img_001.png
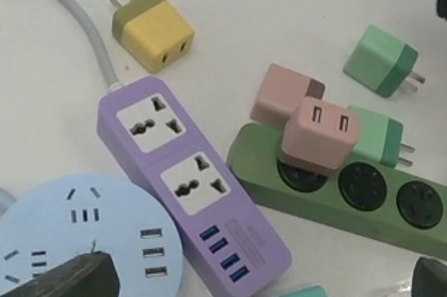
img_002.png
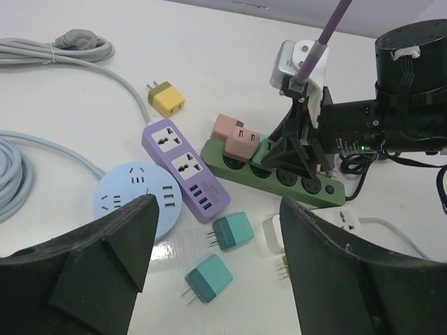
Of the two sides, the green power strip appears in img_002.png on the right.
